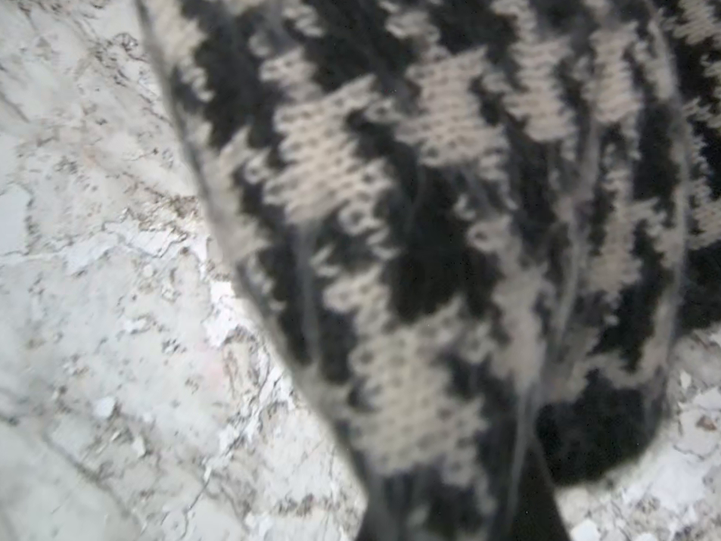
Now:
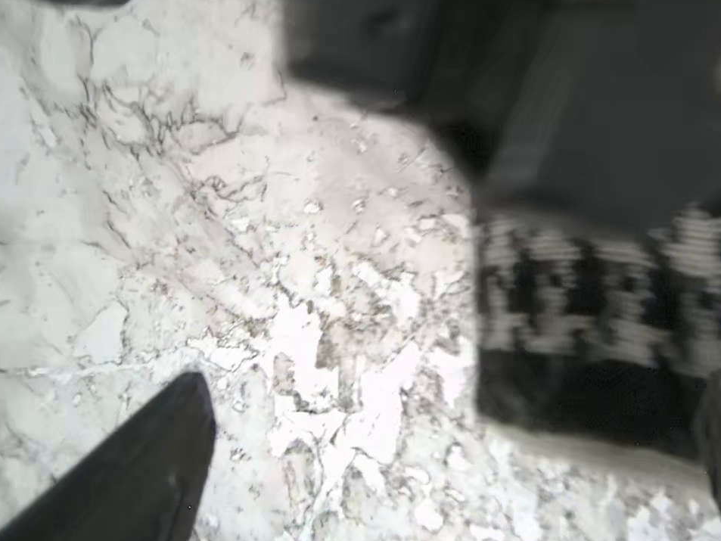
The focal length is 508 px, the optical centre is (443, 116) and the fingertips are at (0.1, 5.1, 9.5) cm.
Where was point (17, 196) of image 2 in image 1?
out of view
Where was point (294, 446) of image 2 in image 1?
[235, 335]
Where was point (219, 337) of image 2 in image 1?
[141, 219]
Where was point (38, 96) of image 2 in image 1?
out of view
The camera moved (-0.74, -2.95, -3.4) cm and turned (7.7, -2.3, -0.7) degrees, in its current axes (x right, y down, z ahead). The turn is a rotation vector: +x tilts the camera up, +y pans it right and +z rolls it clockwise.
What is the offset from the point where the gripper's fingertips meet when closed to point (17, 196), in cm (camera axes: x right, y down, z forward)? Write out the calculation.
In image 1: out of view, so can't triangulate
Depth ≈ 24.6 cm
Right of the camera ≈ -20.7 cm
Down from the camera ≈ 3.6 cm
From the fingertips = (right, down, depth) - fingertips = (-20.7, 3.6, 24.6) - (0.1, 5.1, 9.5) = (-20.8, -1.5, 15.1) cm
Would the fingertips close on that exact spot? no
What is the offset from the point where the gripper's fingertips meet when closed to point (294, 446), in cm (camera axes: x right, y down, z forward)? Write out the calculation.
In image 1: (235, 335)
Lens distortion: small
Without the rotation = (235, 335) rotated by (-7.7, 2.3, 0.7) degrees = (242, 414)
Shift in x = 242 - 294 = -52 px
Pixels from centre = 242 - 443 = -201 px
Depth = (focal length × move right - pixels from centre × move ahead) / shift = (508 × (-0.74) - (-201) × (-3.4)) / (-52) = (-375.92 - 683.4) / (-52) = -1059.32 / (-52) = 20.4 cm
Right of the camera ≈ -6.0 cm
Down from the camera ≈ 12.4 cm
From the fingertips = (right, down, depth) - fingertips = (-6.0, 12.4, 20.4) - (0.1, 5.1, 9.5) = (-6.1, 7.3, 10.9) cm
Would the fingertips close on that exact spot? no
